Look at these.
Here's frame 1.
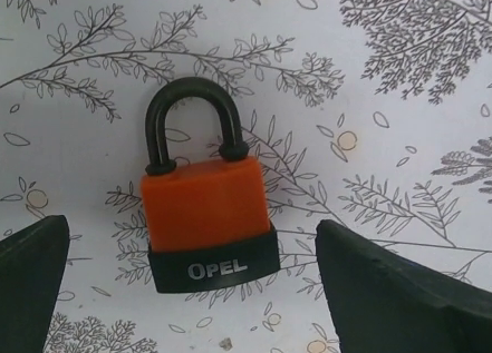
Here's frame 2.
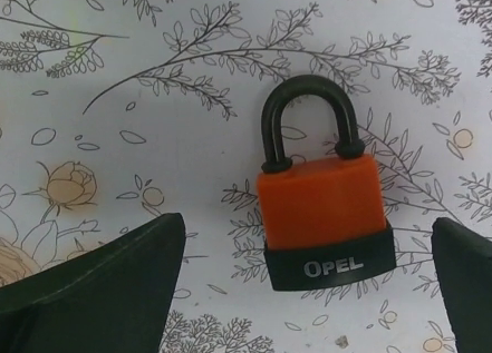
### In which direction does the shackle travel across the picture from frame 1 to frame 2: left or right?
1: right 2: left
1

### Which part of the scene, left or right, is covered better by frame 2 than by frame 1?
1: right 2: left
2

